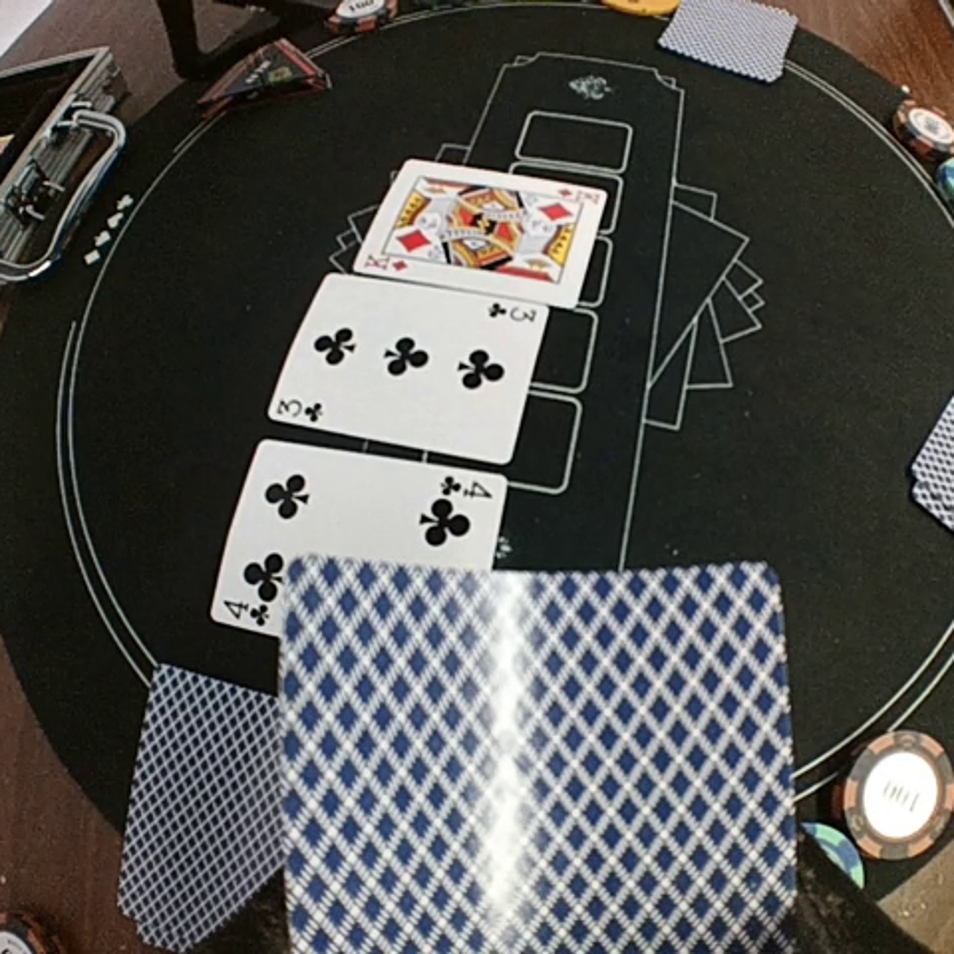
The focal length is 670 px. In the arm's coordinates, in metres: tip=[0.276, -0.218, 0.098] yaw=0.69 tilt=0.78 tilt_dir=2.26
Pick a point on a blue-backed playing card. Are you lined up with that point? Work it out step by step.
Blue-backed playing card: at (535, 766)
Going straight down, the gripper lands at: (563, 843)
Error right in the image ≈ -0.003 m
Error up in the image ≈ 0.014 m
Image right, in the arm's axes = (cos(yaw), sin(yaw)) = (cos(0.69), sin(0.69)) = (0.771, 0.637)
Image up, in the arm's axes = (-sin(yaw), cos(yaw)) = (-0.637, 0.771)
Move = error right × image right + error up × image up = -0.003 × (0.771, 0.637) + 0.014 × (-0.637, 0.771) = (-0.011, 0.009) m
New position = tip + move = (0.276, -0.218) + (-0.011, 0.009) = (0.265, -0.209) m
Distance to move = √((-0.011)² + 0.009²) = 0.014 m
Lined up (within 0.02 m)? 0.014 < 0.02, so yes
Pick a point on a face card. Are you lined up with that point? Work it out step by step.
Face card: at (483, 219)
Going straight down, the gripper lands at: (563, 843)
Error right in the image ≈ -0.031 m
Error up in the image ≈ 0.199 m
Image right, in the arm's axes = (cos(yaw), sin(yaw)) = (cos(0.69), sin(0.69)) = (0.771, 0.637)
Image up, in the arm's axes = (-sin(yaw), cos(yaw)) = (-0.637, 0.771)
Move = error right × image right + error up × image up = -0.031 × (0.771, 0.637) + 0.199 × (-0.637, 0.771) = (-0.151, 0.134) m
New position = tip + move = (0.276, -0.218) + (-0.151, 0.134) = (0.125, -0.084) m
Distance to move = √((-0.151)² + 0.134²) = 0.202 m
Lined up (within 0.02 m)? 0.202 ≥ 0.02, so no
